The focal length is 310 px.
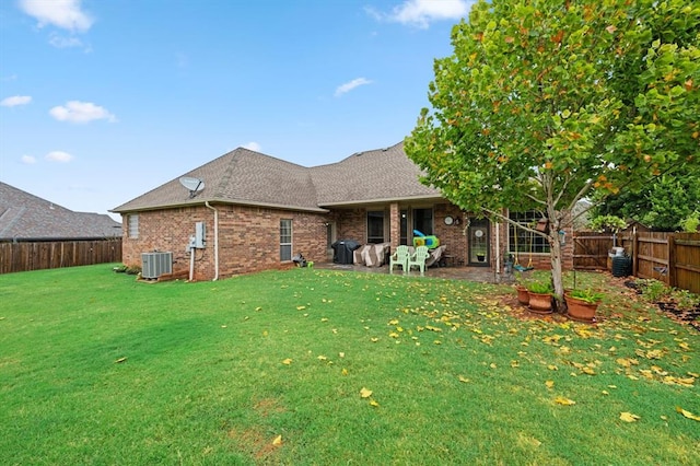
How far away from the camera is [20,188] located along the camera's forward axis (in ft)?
81.7

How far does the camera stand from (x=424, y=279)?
962 centimetres

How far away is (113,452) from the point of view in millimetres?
2193

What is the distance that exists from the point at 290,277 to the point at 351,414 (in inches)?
307

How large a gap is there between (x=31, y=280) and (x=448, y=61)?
607 inches

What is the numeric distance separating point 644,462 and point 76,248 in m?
22.5

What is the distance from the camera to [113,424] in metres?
2.50

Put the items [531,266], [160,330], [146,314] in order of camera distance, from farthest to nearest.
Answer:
[531,266], [146,314], [160,330]

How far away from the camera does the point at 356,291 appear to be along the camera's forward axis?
7.75 m

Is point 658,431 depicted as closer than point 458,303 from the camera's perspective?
Yes

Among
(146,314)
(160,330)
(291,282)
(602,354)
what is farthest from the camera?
(291,282)

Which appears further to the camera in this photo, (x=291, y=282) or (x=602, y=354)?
(x=291, y=282)

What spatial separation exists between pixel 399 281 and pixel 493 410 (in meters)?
6.53

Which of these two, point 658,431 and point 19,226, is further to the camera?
point 19,226

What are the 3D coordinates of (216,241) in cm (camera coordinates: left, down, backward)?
(456, 28, -1055)

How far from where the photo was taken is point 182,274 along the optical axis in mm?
11234

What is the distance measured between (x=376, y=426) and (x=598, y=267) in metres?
13.8

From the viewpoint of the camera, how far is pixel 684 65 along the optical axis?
12.4ft

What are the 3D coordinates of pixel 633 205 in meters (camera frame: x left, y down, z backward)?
(-15.76, -1.55, -17.22)

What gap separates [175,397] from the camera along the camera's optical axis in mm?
2912

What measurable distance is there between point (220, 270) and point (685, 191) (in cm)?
2093

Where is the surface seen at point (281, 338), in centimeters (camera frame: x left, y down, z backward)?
(99, 154, -451)

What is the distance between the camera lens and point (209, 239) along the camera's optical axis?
1072 centimetres
